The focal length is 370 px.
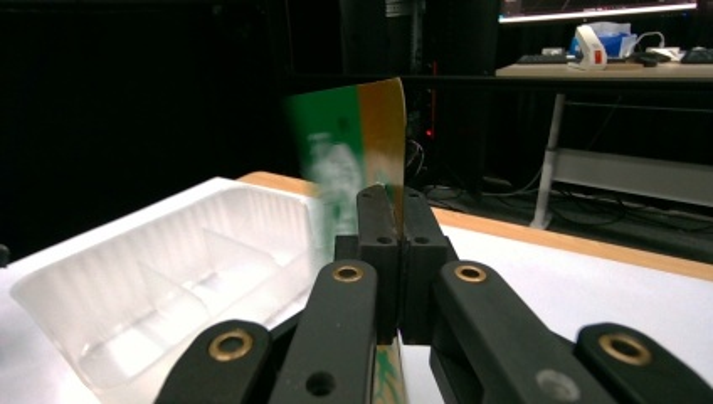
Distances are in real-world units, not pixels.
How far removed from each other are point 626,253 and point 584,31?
99.9 cm

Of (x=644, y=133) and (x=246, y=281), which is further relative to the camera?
(x=644, y=133)

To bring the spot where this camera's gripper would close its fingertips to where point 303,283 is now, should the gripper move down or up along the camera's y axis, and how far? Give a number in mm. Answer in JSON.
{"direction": "down", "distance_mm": 78}

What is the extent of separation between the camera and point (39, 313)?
306mm

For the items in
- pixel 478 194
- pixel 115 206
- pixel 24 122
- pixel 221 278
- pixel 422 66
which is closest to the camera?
pixel 221 278

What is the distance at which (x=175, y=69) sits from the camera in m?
1.308

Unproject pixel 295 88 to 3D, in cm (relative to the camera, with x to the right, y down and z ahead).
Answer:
(-25.0, -48.0, 152.5)

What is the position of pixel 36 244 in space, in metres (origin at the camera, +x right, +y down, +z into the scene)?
(-0.966, 0.127, 1.097)

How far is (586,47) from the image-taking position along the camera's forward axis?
1.088 metres

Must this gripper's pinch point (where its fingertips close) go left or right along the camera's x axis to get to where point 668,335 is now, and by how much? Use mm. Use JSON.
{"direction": "right", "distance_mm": 255}

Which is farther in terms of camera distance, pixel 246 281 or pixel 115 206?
pixel 115 206

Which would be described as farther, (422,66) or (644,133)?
(422,66)

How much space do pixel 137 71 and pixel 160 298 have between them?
1119mm

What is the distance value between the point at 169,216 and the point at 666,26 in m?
1.687

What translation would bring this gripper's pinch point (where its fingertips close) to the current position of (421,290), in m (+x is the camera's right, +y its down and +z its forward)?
(0.006, 0.012, -0.029)

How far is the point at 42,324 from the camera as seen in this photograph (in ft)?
0.979

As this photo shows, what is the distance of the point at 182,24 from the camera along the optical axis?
4.224 feet

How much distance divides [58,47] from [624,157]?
1910 millimetres

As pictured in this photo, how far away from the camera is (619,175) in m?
1.388

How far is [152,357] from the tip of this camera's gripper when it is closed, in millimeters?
320

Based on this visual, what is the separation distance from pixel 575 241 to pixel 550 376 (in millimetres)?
464

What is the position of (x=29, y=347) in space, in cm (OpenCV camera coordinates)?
(-32.0, 14.2, 35.7)

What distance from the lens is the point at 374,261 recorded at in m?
0.084

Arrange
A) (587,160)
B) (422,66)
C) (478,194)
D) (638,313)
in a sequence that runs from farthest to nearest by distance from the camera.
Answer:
(422,66) > (478,194) > (587,160) > (638,313)

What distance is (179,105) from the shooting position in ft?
4.428

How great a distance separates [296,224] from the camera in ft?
1.312

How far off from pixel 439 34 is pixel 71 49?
1.633m
